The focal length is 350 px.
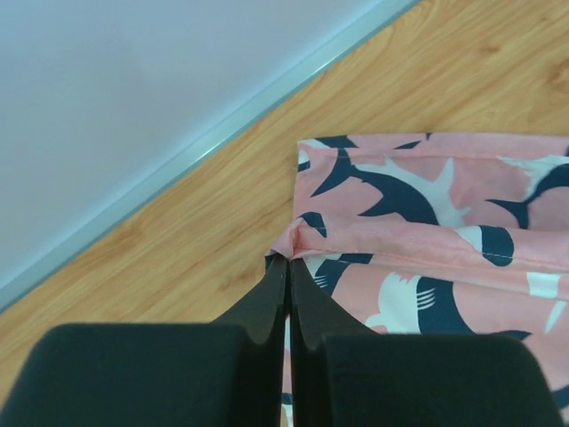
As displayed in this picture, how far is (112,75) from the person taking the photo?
0.272 meters

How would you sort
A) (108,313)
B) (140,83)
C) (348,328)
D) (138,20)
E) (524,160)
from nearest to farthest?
(348,328)
(138,20)
(140,83)
(524,160)
(108,313)

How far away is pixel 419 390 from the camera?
29mm

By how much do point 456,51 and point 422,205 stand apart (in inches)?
6.59

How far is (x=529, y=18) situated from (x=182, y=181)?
40.0cm

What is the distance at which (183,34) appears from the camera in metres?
0.277

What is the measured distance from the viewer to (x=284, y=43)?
35.2cm

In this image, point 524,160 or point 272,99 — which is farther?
point 272,99

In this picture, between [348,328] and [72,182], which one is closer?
[348,328]

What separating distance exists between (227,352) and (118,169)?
39.1cm

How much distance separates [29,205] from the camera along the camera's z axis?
1.121ft

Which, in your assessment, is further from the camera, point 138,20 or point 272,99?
point 272,99

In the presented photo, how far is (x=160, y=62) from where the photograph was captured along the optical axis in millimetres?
287

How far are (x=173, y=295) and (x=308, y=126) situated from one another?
235 millimetres

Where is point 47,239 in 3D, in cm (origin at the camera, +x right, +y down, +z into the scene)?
(-28.7, 2.8, 40.6)

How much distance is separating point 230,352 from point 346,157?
340 mm

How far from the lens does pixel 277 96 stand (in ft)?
1.276

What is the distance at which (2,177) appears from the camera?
0.294m

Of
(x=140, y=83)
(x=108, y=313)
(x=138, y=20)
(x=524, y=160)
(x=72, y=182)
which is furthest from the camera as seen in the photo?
(x=108, y=313)

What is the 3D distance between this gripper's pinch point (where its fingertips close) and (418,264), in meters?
0.200

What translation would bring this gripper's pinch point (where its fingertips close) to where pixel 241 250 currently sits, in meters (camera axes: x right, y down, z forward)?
(-0.051, 0.016, 0.222)

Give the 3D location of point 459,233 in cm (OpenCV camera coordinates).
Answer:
(14.6, 1.5, 29.8)

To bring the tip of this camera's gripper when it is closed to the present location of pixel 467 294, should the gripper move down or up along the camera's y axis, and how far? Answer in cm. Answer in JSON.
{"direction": "down", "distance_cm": 4.8}

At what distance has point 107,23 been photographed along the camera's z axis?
236mm

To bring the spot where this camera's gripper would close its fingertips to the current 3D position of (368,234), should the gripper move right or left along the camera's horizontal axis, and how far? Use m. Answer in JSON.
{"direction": "right", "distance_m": 0.073}

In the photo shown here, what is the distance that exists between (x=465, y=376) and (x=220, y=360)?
22mm

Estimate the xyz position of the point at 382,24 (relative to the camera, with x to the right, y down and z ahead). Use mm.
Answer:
(101, -211, 378)
